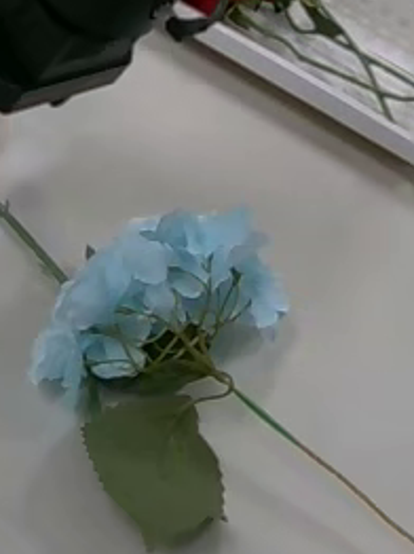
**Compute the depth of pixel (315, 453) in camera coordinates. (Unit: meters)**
Around 0.524 m.

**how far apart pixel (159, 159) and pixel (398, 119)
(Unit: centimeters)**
roughly 28.1 cm

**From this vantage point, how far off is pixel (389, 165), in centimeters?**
Estimated at 75.8 cm.

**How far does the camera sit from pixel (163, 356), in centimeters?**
The camera is 49.7 cm from pixel (163, 356).

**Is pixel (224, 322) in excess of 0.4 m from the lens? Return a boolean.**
True

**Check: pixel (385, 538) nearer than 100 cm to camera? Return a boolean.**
True

